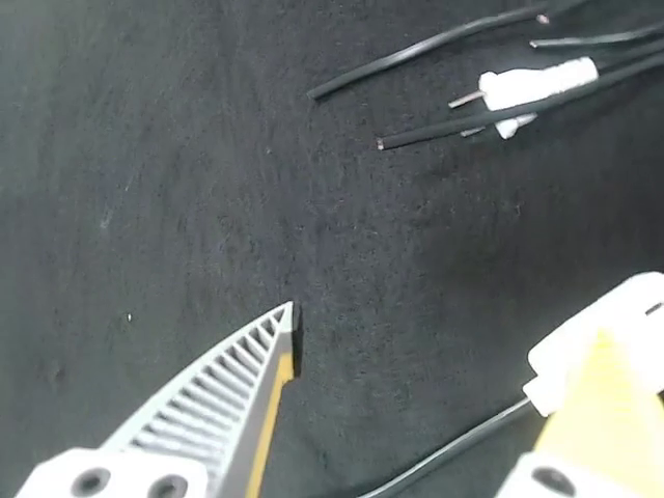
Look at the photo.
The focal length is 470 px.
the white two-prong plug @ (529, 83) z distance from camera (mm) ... 182
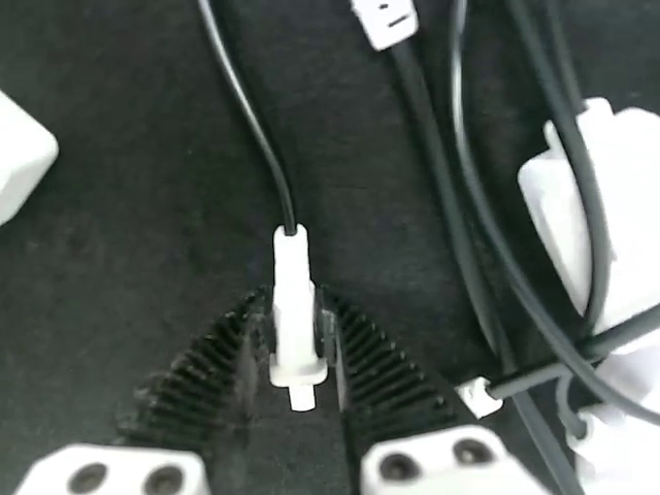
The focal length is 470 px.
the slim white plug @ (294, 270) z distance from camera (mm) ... 116
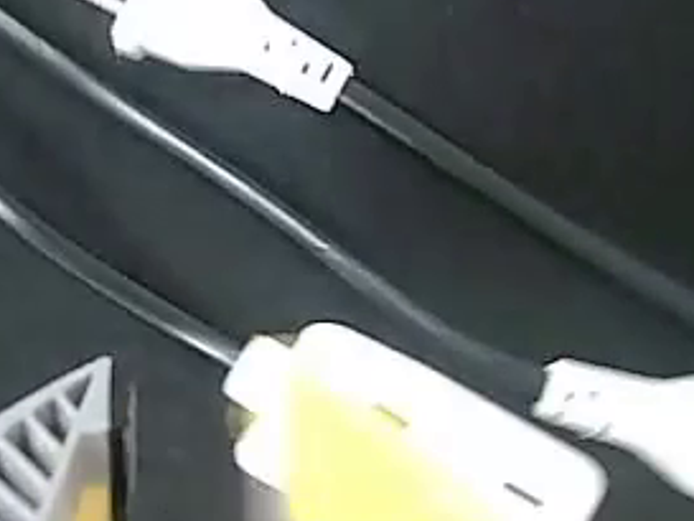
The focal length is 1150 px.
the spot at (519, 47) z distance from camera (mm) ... 206
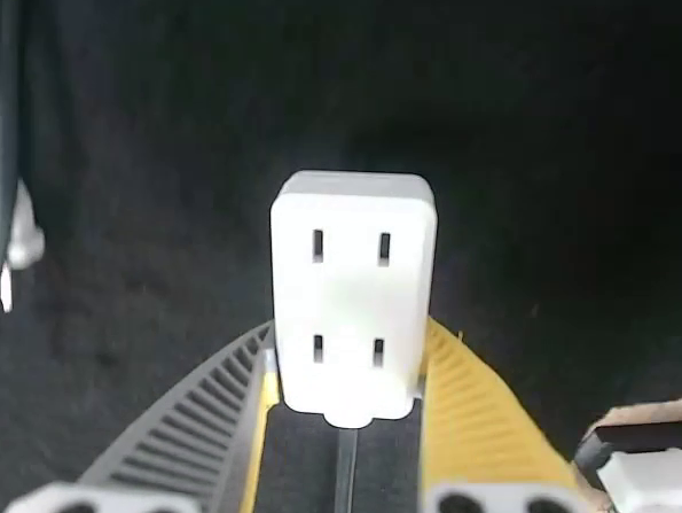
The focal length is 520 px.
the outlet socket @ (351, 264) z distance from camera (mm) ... 104
